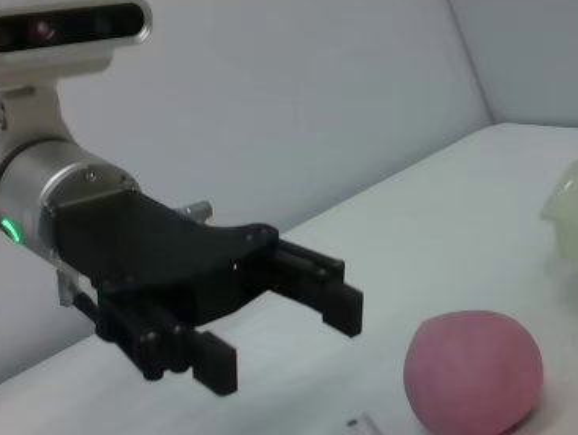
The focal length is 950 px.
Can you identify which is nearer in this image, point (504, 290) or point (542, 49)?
point (504, 290)

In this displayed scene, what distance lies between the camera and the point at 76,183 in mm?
437

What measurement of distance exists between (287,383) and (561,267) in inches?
7.37

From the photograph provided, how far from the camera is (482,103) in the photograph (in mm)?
963

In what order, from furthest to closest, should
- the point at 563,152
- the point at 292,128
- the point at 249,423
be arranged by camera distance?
the point at 292,128
the point at 563,152
the point at 249,423

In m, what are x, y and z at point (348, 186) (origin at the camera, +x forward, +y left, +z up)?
(0.934, -0.059, 0.030)

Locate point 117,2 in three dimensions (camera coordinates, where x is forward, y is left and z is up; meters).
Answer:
(0.422, 0.073, 0.092)

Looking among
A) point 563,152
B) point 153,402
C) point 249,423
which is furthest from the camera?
point 563,152

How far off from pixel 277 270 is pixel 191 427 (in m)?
0.222

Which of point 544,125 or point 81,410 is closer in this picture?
point 81,410

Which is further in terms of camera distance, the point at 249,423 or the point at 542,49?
the point at 542,49

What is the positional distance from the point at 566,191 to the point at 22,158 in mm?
313

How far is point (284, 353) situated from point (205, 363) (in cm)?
29.5

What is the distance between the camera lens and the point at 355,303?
39.0cm

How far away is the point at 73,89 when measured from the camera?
83.5 cm

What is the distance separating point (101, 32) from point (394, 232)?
1.325ft

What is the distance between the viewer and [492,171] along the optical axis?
0.824m

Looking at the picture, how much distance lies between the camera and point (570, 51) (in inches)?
31.30

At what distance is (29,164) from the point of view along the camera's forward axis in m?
0.448

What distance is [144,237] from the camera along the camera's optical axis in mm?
411

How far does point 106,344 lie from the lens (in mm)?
810

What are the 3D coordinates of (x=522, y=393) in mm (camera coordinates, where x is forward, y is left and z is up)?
(433, -108, -81)

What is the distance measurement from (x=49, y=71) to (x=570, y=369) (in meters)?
0.287
